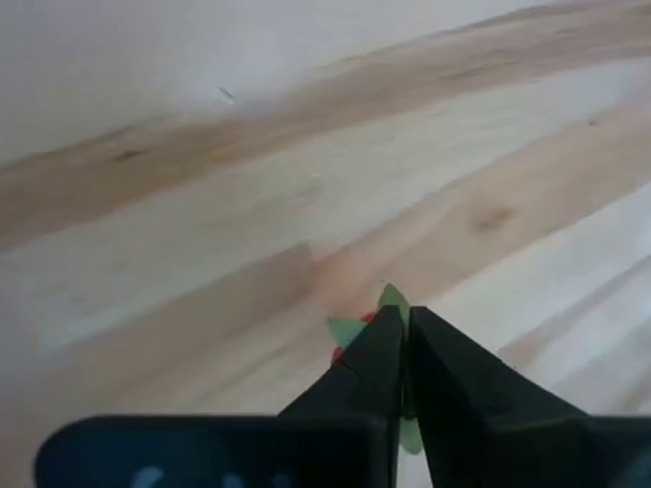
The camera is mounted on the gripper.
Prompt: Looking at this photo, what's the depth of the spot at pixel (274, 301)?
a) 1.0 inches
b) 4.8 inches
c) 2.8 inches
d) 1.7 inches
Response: b

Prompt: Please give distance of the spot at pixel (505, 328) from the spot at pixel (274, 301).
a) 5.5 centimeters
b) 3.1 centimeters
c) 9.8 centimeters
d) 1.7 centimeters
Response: c

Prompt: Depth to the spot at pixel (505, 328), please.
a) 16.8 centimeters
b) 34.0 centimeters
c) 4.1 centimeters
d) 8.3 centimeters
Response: a

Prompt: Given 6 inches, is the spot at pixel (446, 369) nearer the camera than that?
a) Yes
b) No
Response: a

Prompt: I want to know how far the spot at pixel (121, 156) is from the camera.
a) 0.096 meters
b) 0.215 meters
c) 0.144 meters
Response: a

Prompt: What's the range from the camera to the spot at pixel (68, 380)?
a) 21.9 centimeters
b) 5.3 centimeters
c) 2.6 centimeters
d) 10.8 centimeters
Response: d

